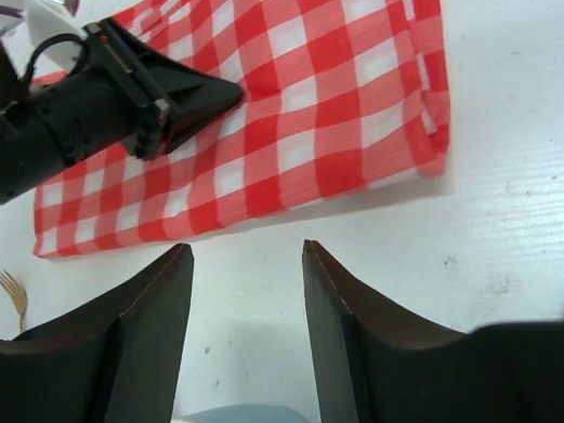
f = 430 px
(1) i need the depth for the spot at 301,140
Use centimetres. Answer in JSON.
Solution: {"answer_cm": 32.2}
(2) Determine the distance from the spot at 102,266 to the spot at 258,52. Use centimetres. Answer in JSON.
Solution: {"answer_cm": 26.9}
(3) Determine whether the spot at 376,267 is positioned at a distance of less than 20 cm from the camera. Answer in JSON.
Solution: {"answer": false}
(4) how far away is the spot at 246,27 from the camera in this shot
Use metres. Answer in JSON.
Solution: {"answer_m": 0.369}
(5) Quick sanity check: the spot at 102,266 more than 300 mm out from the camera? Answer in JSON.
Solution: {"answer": true}
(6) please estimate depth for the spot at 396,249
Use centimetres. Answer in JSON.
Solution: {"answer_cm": 28.4}
